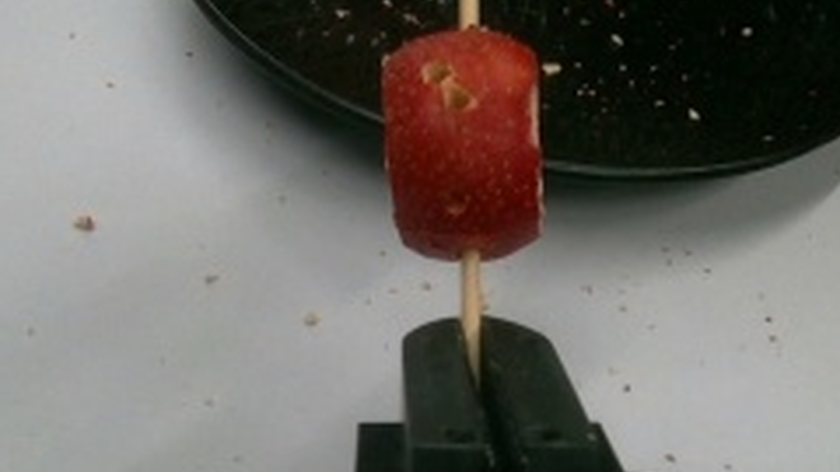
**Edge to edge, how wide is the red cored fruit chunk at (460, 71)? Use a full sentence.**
A grasp on the red cored fruit chunk at (460, 71) requires a jaw opening of about 1.6cm.

